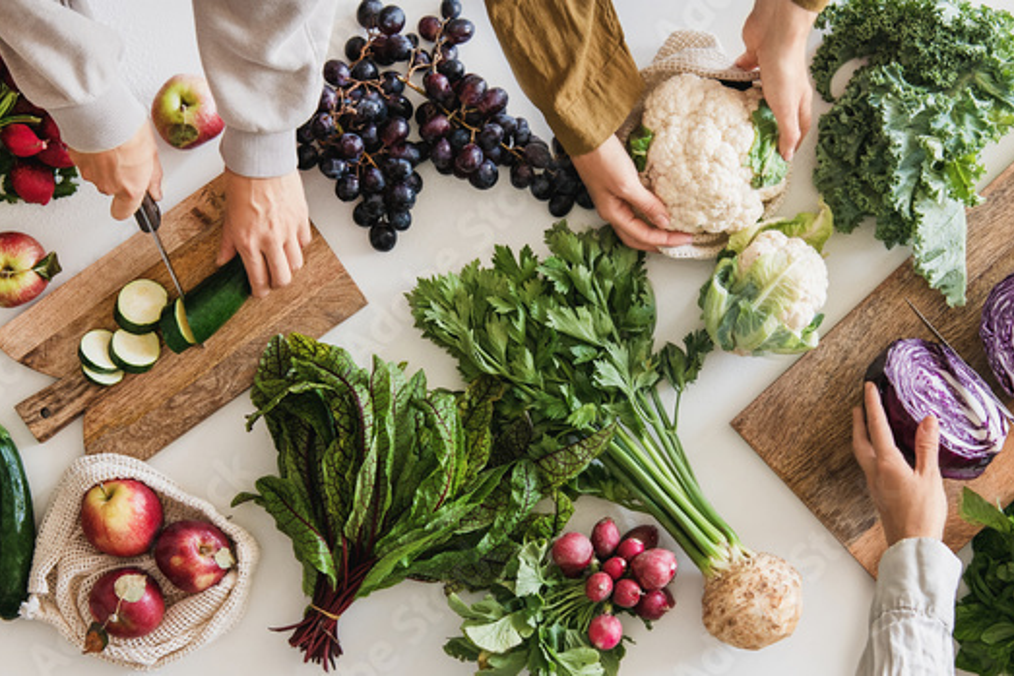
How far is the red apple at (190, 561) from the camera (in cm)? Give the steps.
Edge pixels: (152, 556), (236, 556)
True span ≈ 17.4 cm
Span in the image = 236 - 152 = 84 px
Focal length ≈ 1050 px
Depth = focal length * true span / span in the image = 1050 * 17.4 / 84 = 217.5 cm
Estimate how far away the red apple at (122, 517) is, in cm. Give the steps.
Edge pixels: (80, 517), (164, 517)
True span ≈ 17.4 cm
Span in the image = 164 - 80 = 84 px
Depth = focal length * true span / span in the image = 1050 * 17.4 / 84 = 217.5 cm
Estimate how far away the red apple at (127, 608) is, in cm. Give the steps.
Edge pixels: (88, 604), (166, 604)
True span ≈ 16.1 cm
Span in the image = 166 - 88 = 78 px
Depth = focal length * true span / span in the image = 1050 * 16.1 / 78 = 216.7 cm
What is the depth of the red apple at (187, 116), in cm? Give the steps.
Edge pixels: (171, 77), (200, 145)
True span ≈ 15.7 cm
Span in the image = sqrt((200 - 171)^2 + (145 - 77)^2) = 74 px
Depth = focal length * true span / span in the image = 1050 * 15.7 / 74 = 222.8 cm
